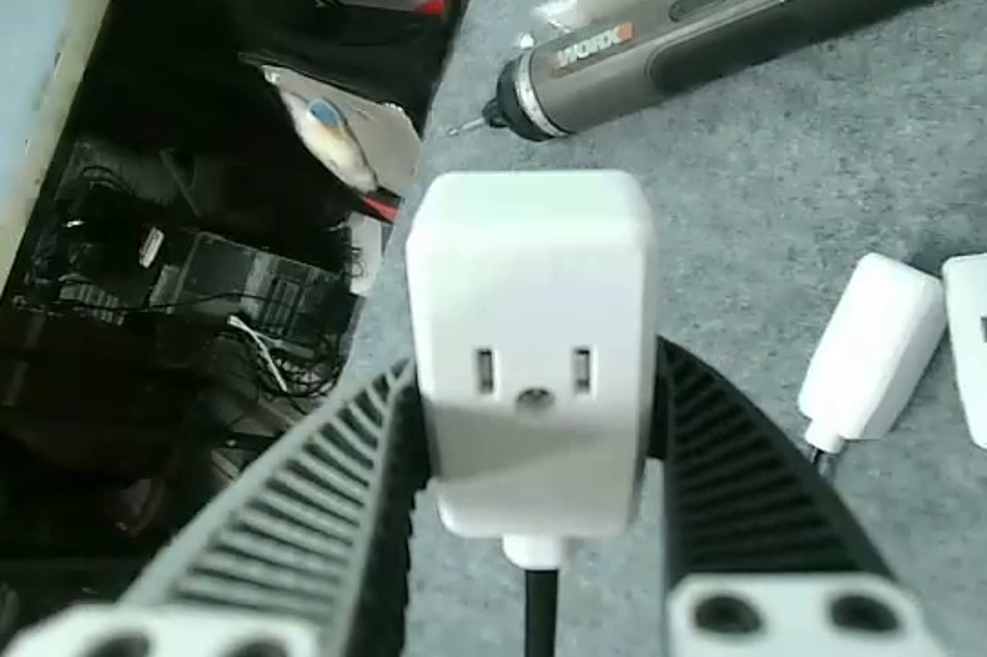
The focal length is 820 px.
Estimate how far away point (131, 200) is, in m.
1.424
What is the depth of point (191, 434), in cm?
159.0
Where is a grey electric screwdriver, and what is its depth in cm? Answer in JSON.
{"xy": [732, 8], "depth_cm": 27.2}
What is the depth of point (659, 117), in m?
0.319
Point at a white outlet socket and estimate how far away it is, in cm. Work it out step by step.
Location: (532, 338)
Endpoints: (417, 371), (653, 368)
Apparent size = sqrt((653 - 417)^2 + (371 - 368)^2) = 236 px
Real size: about 3.1 cm
Depth = focal length * real size / apparent size = 820 * 3.1 / 236 = 10.8 cm
